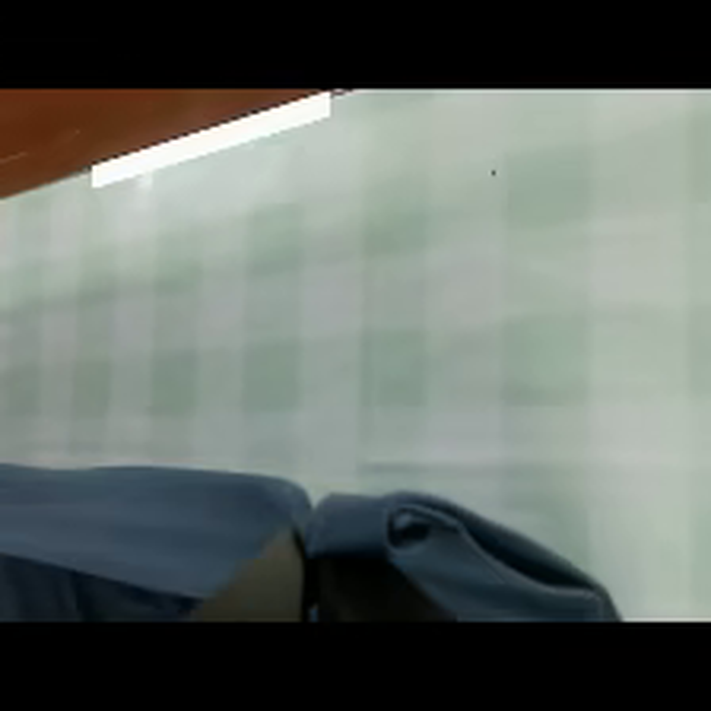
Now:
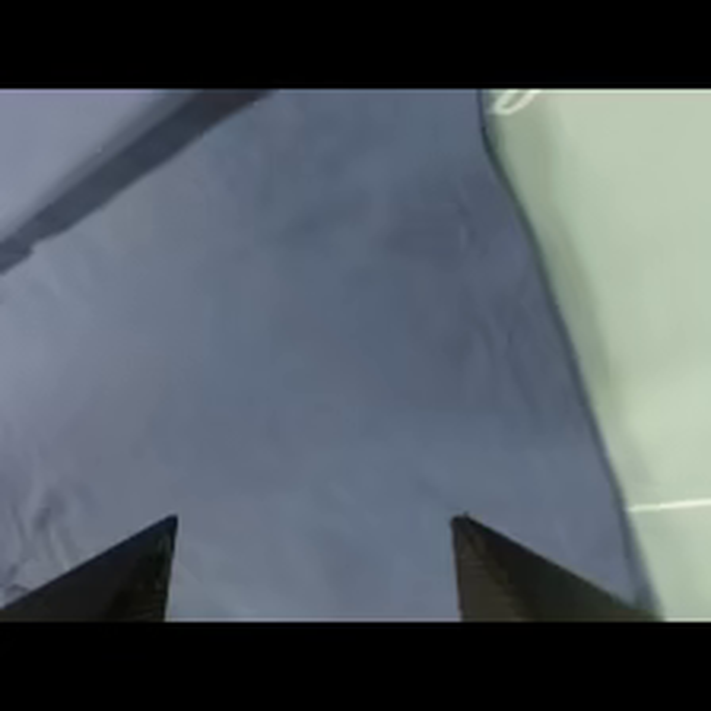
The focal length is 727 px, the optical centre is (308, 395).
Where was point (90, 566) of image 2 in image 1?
on the gripper
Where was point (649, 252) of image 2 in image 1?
out of view
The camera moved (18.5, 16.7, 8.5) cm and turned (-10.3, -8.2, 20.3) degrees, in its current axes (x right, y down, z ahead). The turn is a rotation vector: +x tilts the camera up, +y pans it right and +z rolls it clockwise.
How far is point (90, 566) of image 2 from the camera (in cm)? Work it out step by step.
In image 1: it moves with the camera, so can't triangulate
Estimated depth ≈ 15.8 cm
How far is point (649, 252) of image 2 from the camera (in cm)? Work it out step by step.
In image 1: out of view, so can't triangulate
Estimated depth ≈ 18.7 cm
